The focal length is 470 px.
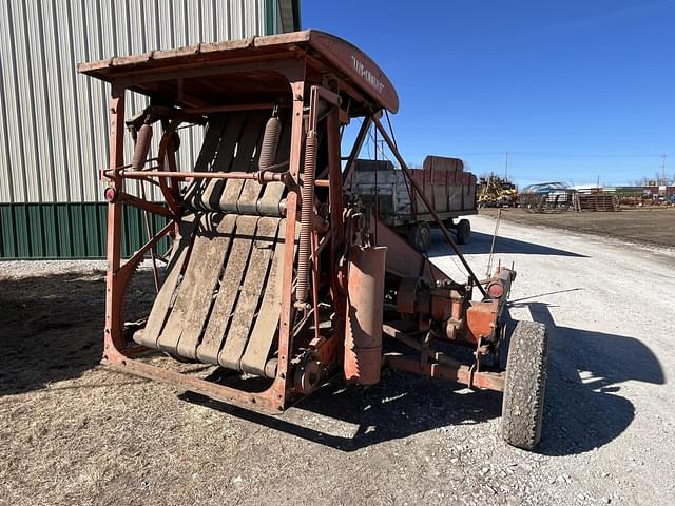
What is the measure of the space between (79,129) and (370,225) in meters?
10.1

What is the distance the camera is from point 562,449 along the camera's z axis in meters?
3.49

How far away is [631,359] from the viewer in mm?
5363

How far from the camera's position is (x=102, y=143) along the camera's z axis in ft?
37.3

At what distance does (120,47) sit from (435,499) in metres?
11.8

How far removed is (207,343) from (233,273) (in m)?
0.61

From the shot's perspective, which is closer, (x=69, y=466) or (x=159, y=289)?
(x=69, y=466)

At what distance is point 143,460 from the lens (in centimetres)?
322

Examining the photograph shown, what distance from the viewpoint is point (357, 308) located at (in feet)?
11.6

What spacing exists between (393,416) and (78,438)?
240cm

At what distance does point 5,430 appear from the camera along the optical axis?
3.54 m

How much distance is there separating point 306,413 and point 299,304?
123cm

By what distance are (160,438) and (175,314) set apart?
990 millimetres

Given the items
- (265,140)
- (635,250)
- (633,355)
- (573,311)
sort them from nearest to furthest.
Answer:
(265,140)
(633,355)
(573,311)
(635,250)

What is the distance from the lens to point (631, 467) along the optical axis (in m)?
3.28

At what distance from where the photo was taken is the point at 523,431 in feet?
10.9

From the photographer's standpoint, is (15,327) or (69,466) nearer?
(69,466)

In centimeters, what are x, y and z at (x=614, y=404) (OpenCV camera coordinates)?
(248, 136, 426)

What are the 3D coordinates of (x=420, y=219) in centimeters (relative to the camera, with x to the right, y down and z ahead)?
(220, -88, 1265)

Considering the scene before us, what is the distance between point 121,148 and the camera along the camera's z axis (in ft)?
13.3

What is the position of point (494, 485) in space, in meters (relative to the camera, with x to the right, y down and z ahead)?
(1.01, 1.50, 3.06)

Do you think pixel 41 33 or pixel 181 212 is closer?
pixel 181 212

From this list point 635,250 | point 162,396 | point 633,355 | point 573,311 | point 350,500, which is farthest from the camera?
point 635,250
